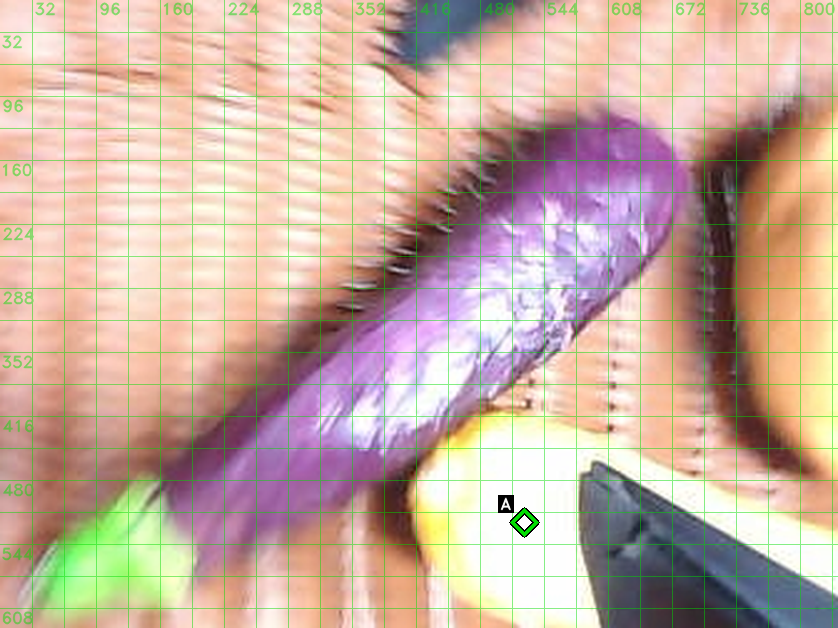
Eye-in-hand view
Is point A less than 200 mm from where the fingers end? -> yes
